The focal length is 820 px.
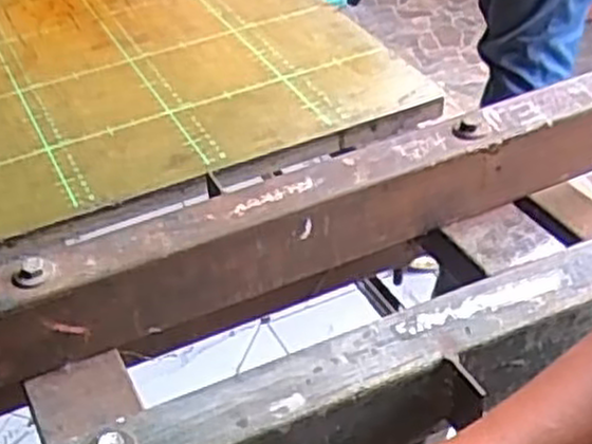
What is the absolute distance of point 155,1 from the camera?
2.699 ft

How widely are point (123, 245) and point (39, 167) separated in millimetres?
171

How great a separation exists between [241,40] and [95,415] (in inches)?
16.11

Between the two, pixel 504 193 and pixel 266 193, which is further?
pixel 504 193

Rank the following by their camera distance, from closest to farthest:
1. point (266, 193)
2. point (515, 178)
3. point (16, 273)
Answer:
point (16, 273) → point (266, 193) → point (515, 178)

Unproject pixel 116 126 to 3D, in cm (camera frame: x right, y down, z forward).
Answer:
(-14.1, -7.4, 64.6)

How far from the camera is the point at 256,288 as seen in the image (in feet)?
1.679

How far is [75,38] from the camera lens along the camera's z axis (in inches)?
30.17

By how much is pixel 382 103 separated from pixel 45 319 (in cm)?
32.9

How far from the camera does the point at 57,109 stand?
674mm

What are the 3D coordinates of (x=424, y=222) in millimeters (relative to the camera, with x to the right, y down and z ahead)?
(84, 1, 551)

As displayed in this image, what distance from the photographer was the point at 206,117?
65.3 centimetres

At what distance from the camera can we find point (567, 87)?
1.901 ft

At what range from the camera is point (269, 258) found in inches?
19.81

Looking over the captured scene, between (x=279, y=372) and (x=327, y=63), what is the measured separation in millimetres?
381

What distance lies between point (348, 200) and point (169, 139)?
190 mm

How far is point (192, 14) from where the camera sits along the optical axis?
797 mm

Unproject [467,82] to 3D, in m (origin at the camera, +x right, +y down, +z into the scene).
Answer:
(0.530, -0.426, 2.670)

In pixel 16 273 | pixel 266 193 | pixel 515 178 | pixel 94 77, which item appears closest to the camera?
pixel 16 273

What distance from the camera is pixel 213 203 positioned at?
19.57 inches

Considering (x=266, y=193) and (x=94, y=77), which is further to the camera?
(x=94, y=77)

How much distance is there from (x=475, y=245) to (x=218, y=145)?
0.203 meters
